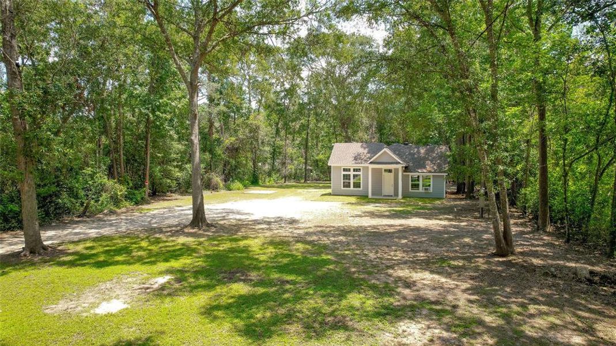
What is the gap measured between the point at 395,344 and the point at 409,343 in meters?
0.18

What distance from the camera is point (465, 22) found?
1075 cm

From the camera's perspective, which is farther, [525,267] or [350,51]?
[350,51]

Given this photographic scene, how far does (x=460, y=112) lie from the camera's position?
745cm

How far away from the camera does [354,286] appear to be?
18.1 ft

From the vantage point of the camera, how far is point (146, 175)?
18.4 metres

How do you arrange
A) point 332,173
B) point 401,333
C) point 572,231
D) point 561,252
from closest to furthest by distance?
point 401,333 < point 561,252 < point 572,231 < point 332,173

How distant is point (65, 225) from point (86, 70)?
5393mm

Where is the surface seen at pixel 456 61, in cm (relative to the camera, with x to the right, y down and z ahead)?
(327, -246, 724)

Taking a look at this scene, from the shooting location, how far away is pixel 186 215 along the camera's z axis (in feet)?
45.3

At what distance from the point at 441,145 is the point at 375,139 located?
54.4ft

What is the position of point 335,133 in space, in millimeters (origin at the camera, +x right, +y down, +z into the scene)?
(3519, -5022, 41688)

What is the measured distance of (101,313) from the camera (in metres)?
4.50

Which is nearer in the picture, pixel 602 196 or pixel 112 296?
pixel 112 296

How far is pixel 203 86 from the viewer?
937 inches

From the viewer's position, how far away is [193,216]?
10.9m

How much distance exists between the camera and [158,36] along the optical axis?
11.5m

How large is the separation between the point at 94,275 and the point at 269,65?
915cm

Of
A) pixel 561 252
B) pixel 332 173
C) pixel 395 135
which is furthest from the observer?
pixel 395 135

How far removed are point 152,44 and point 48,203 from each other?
22.1 feet

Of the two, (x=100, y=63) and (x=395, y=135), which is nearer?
(x=100, y=63)

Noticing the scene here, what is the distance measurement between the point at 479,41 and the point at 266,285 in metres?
7.87

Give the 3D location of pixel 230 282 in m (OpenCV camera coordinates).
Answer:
(-1.37, 1.92, 5.76)
